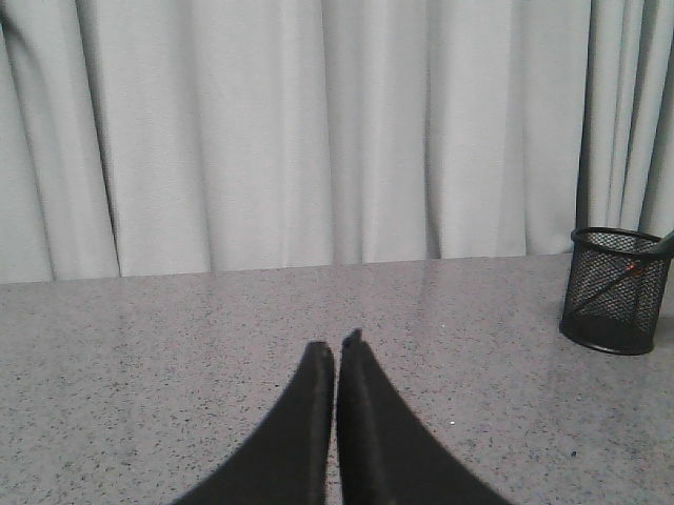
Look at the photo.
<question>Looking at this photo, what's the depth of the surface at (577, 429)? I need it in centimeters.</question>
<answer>36.6 cm</answer>
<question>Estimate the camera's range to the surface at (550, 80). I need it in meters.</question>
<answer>0.708 m</answer>
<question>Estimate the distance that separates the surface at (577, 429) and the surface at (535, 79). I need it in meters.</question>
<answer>0.492 m</answer>
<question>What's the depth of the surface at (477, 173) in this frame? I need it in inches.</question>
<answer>27.3 in</answer>
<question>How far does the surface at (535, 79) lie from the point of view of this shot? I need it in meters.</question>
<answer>0.704 m</answer>
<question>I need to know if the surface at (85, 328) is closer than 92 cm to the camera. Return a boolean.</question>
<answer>true</answer>
